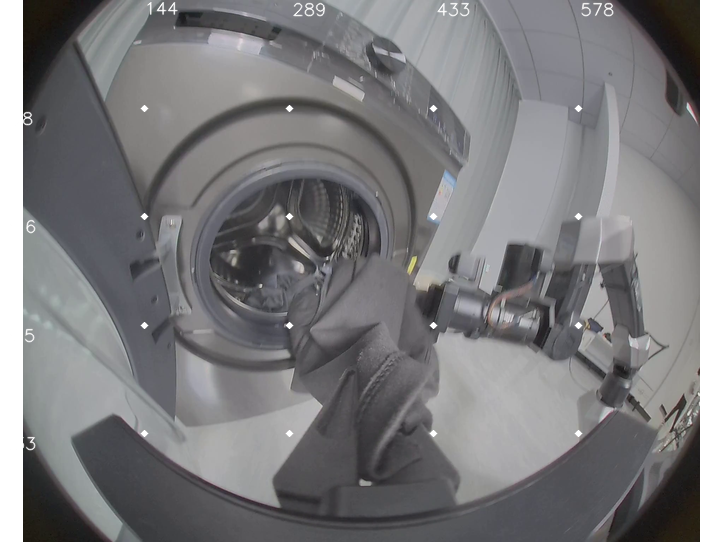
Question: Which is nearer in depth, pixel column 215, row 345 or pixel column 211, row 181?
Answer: I'd say pixel column 211, row 181.

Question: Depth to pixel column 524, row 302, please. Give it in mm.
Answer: About 164 millimetres.

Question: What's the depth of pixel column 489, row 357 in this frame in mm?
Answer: Looks like 995 millimetres.

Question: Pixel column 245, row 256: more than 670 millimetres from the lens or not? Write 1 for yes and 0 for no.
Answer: 0

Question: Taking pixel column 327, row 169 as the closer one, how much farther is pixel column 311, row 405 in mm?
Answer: About 260 millimetres.

